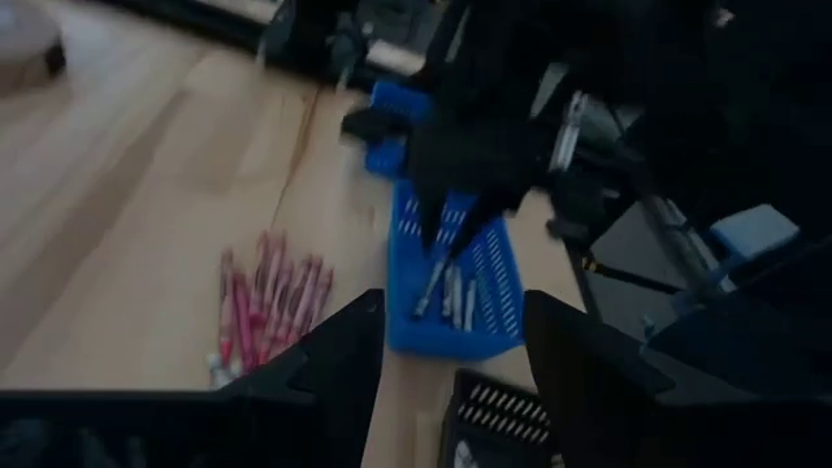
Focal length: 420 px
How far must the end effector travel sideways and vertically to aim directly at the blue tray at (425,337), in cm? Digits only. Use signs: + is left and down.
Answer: 0.6, 11.8
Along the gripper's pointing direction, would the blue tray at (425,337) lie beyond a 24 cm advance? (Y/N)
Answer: N.
